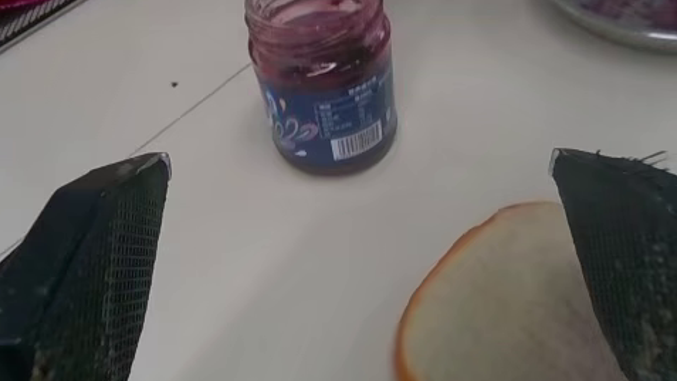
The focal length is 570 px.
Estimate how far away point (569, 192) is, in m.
0.095
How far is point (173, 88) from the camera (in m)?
0.320
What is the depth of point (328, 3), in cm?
21.3
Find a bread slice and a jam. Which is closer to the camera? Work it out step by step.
Bread slice: at (507, 370), depth ≈ 17.2 cm
Jam: at (352, 128), depth ≈ 23.4 cm
Comparison: 17.2 < 23.4
Closer: bread slice
